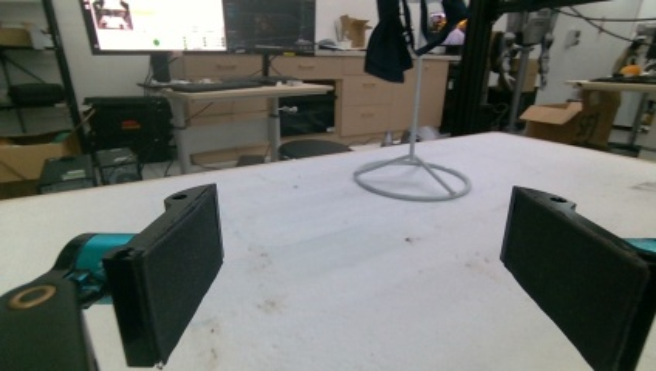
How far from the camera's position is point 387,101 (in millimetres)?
3226

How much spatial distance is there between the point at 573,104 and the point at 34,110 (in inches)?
144.20

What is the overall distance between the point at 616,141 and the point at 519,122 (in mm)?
833

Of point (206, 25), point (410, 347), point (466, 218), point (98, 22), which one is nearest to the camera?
point (410, 347)

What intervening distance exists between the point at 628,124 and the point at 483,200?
12.858ft

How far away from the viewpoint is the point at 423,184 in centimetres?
39.8

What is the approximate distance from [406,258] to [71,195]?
34.1cm

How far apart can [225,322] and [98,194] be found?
258mm

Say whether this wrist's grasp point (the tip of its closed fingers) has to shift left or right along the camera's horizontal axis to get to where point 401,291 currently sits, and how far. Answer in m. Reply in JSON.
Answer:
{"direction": "right", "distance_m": 0.037}

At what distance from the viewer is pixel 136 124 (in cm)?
246.9

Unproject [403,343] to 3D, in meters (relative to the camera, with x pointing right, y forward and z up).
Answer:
(0.039, 0.173, -0.082)

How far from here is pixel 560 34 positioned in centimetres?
372.3

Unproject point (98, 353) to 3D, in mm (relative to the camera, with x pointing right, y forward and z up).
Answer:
(-112, 162, -82)

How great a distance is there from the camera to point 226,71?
243.3 centimetres

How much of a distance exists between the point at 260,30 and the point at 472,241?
186.4 cm

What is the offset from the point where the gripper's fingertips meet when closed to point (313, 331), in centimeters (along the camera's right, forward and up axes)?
(-1.8, 6.6, -7.1)

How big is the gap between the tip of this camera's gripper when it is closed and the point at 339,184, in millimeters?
278

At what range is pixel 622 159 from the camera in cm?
51.8

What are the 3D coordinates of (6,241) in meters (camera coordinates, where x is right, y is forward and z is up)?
(-0.248, 0.257, -0.044)

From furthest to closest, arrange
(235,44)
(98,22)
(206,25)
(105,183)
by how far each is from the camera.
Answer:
(235,44) → (206,25) → (105,183) → (98,22)

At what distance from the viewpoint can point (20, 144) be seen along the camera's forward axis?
2.068m

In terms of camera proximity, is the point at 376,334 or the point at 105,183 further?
the point at 105,183

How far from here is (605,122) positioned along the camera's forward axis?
6.977 feet

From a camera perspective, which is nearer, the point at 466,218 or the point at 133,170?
the point at 466,218

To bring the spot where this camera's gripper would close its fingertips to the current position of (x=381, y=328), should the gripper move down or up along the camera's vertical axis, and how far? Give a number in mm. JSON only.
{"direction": "down", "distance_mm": 71}

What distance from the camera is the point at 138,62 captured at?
8.777 feet
